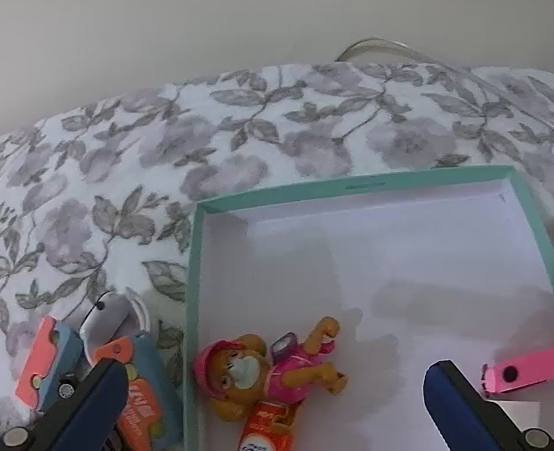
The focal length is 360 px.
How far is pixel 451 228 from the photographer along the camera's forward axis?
0.230 meters

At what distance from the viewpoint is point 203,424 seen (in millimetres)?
178

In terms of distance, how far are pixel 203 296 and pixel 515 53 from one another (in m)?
0.453

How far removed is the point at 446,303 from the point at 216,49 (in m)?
0.356

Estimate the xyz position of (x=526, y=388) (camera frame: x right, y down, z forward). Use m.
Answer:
(0.152, 0.094, 0.161)

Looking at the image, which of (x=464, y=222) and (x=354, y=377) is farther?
(x=464, y=222)

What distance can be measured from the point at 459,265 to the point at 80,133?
41.3 centimetres

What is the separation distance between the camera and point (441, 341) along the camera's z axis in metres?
0.192

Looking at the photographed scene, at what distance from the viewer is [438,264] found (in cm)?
21.8

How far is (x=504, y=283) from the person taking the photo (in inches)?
7.97

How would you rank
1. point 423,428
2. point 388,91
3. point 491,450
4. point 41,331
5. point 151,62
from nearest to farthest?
1. point 491,450
2. point 423,428
3. point 41,331
4. point 388,91
5. point 151,62

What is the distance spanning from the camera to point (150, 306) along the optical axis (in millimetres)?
238

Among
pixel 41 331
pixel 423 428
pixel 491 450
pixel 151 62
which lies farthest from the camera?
pixel 151 62

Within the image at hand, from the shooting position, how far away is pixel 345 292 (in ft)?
0.717

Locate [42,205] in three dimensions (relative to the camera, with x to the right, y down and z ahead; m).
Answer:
(-0.242, -0.026, 0.314)

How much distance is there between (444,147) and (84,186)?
0.334 m

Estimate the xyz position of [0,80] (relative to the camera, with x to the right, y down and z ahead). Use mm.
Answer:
(-401, -224, 376)

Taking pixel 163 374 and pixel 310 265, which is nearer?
pixel 163 374

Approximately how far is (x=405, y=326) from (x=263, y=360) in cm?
8.9

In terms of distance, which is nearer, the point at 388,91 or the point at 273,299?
the point at 273,299

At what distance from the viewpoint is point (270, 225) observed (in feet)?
0.832

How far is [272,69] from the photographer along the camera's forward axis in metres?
0.366

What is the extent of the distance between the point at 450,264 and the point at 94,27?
44.3 centimetres
